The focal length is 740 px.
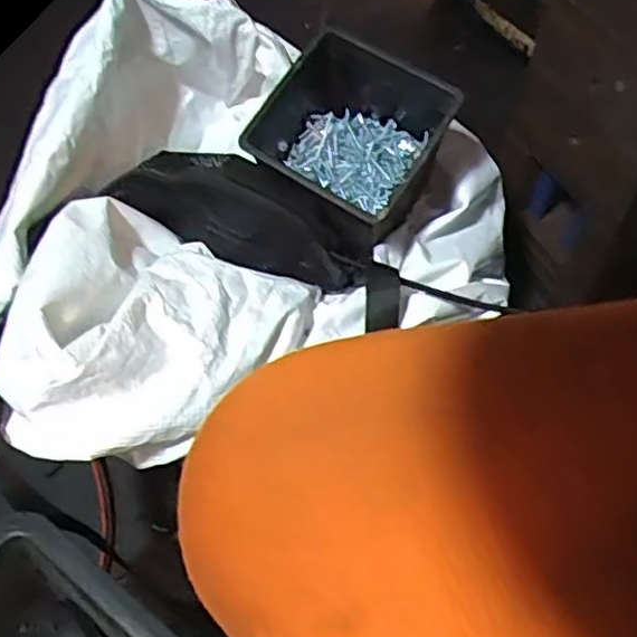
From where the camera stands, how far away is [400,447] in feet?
0.942

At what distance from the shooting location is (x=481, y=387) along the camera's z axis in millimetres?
302

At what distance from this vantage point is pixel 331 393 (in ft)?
0.984

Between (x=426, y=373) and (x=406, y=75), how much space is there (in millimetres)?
368

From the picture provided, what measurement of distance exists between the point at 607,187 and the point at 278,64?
0.339m

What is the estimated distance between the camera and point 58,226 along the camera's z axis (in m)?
0.486

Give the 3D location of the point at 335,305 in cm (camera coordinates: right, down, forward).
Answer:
(1.3, -1.0, 56.0)

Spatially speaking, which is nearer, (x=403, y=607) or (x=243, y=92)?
(x=403, y=607)

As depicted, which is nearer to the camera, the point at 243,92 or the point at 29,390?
the point at 29,390

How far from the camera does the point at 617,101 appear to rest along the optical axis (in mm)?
673

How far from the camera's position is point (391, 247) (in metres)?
0.602

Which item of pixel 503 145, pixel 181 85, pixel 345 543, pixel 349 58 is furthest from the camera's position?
pixel 503 145

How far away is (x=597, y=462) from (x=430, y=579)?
82 mm

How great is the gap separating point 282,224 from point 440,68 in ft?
2.443

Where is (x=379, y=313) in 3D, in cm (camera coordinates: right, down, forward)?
(4.6, -0.4, 55.6)

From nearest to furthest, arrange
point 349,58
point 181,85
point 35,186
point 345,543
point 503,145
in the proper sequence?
point 345,543, point 35,186, point 349,58, point 181,85, point 503,145

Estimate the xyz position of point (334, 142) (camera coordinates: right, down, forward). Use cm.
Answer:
(1.4, -15.2, 63.6)

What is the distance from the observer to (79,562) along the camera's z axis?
0.449 meters

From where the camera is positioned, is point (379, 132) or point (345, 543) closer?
point (345, 543)

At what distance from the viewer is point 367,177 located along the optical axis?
604 millimetres

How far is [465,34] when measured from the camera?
116.5 cm

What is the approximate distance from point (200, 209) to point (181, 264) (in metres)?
0.051
